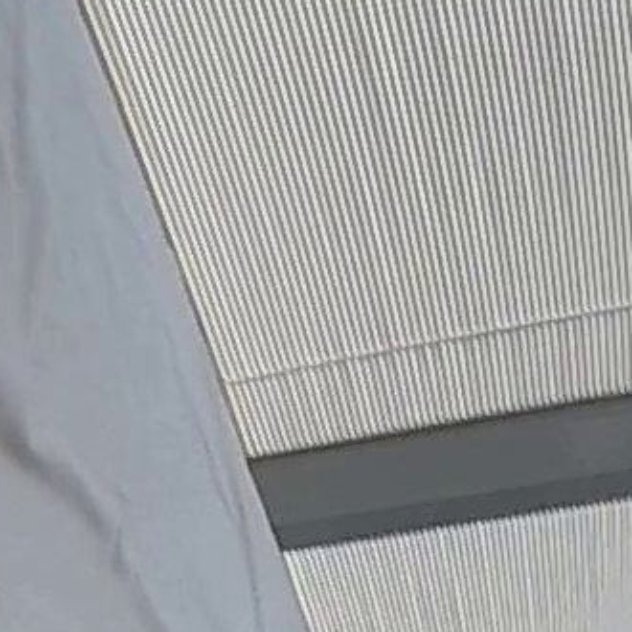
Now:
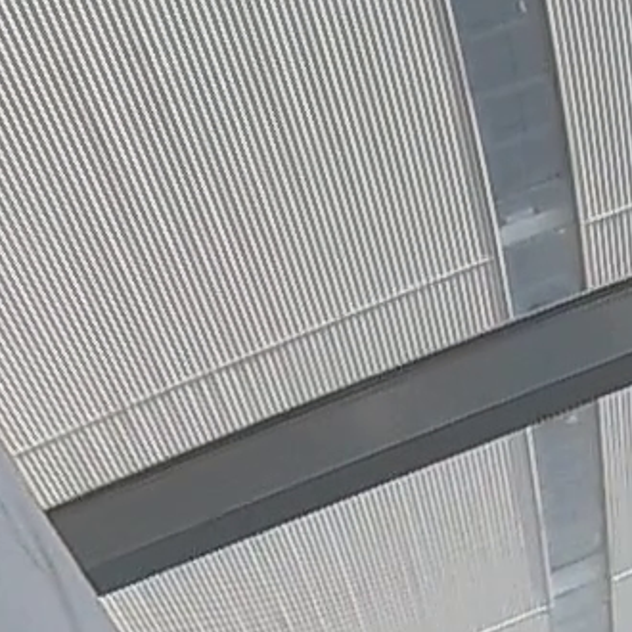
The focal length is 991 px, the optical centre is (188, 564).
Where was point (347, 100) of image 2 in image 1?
[629, 109]
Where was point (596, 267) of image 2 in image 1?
out of view
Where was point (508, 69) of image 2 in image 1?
out of view
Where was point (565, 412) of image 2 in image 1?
out of view
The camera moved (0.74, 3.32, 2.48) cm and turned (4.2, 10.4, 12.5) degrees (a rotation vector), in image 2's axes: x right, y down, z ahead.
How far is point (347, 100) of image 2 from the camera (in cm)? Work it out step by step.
In image 1: (629, 109)
Lens distortion: too large to triangulate
Depth by eye ≈ 122.9 cm
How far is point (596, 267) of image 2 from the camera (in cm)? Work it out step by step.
In image 1: out of view, so can't triangulate
Depth by eye ≈ 146.8 cm
